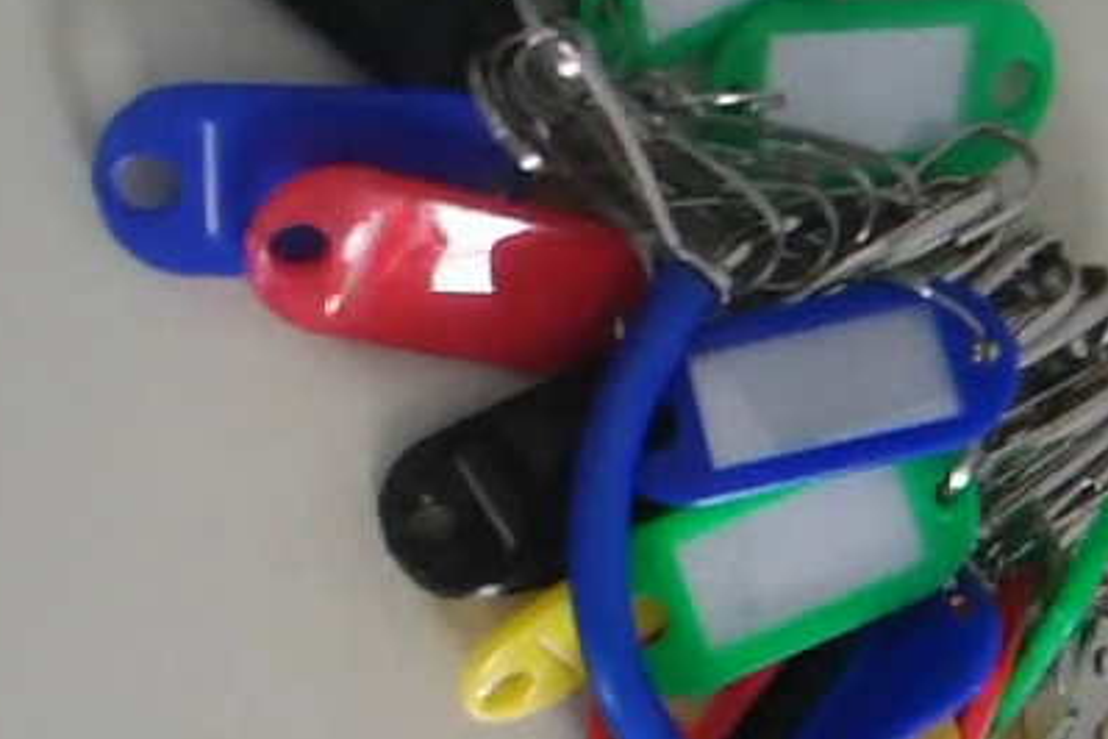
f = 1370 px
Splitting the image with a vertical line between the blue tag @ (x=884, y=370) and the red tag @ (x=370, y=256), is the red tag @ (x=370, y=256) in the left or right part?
left

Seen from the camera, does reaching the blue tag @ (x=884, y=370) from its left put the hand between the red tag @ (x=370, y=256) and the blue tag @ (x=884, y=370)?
yes

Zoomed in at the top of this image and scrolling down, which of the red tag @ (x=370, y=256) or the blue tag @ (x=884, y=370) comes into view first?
the red tag

